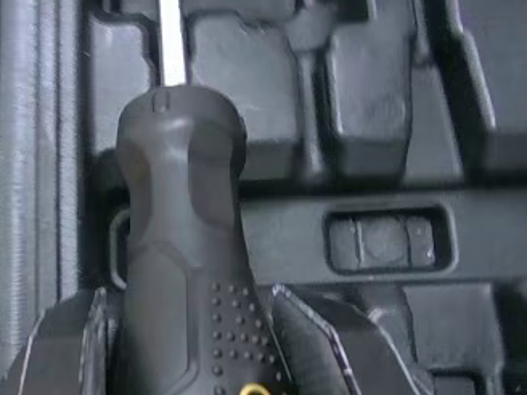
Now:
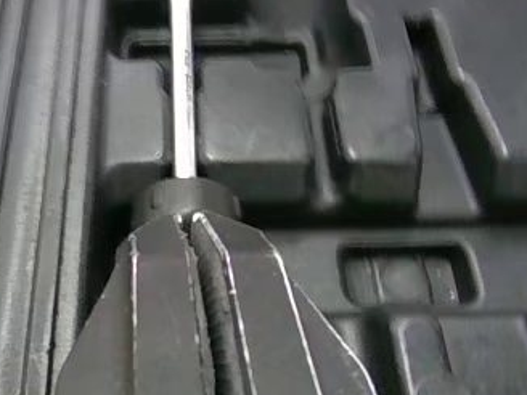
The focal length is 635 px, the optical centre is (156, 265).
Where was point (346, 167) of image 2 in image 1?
[334, 142]
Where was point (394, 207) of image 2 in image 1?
[380, 179]
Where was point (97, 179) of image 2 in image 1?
[87, 171]
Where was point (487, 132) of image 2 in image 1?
[479, 99]
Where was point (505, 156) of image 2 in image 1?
[493, 128]
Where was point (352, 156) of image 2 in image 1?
[341, 132]
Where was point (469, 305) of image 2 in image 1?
[443, 271]
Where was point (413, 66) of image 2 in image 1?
[411, 14]
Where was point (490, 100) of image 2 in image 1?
[488, 59]
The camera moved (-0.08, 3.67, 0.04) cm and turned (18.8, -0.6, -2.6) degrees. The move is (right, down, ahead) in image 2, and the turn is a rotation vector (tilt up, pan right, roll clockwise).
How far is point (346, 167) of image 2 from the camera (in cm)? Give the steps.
In image 1: (334, 142)
Lens distortion: small
Without the rotation = (334, 142) rotated by (-18.8, 0.6, 2.6) degrees = (341, 361)
Shift in y = 361 - 167 = 194 px
Pixels from centre = 361 - 265 = 96 px
Depth = (focal length × move down - pixels from centre × move ahead) / shift = (635 × 3.67 - 96 × 0.04) / 194 = (2330.45 - 3.84) / 194 = 2326.61 / 194 = 12.0 cm
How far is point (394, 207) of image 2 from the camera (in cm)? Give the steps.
In image 1: (380, 179)
Lens distortion: small
Without the rotation = (380, 179) rotated by (-18.8, 0.6, 2.6) degrees = (389, 400)
Shift in y = 400 - 207 = 193 px
Pixels from centre = 400 - 265 = 135 px
Depth = (focal length × move down - pixels from centre × move ahead) / shift = (635 × 3.67 - 135 × 0.04) / 193 = (2330.45 - 5.4) / 193 = 2325.05 / 193 = 12.0 cm
